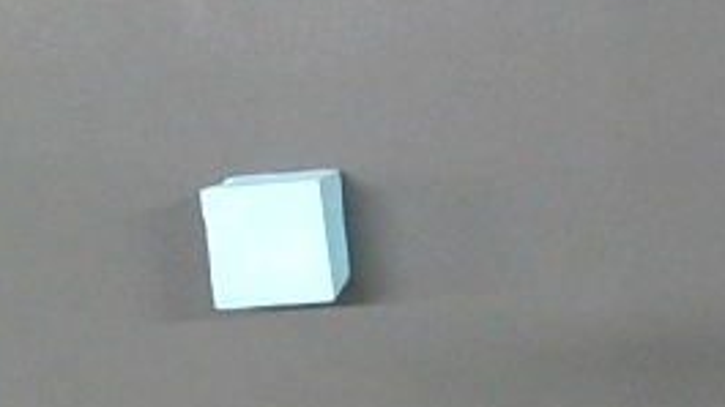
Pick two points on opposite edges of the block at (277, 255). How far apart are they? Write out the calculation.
Actual span ~ 6.2 cm
Endpoints: (270, 172), (281, 303)
Span in the image = sqrt((281 - 270)**2 + (303 - 172)**2) = 131 px
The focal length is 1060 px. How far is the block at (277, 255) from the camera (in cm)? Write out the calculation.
Distance = focal length * actual span / span in the image = 1060 * 6.2 / 131 = 50.2 cm
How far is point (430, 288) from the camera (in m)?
0.57
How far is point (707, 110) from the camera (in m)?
0.55
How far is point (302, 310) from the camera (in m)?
0.58
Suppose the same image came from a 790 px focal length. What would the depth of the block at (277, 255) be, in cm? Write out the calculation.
Distance = focal length * actual span / span in the image = 790 * 6.2 / 131 = 37.4 cm
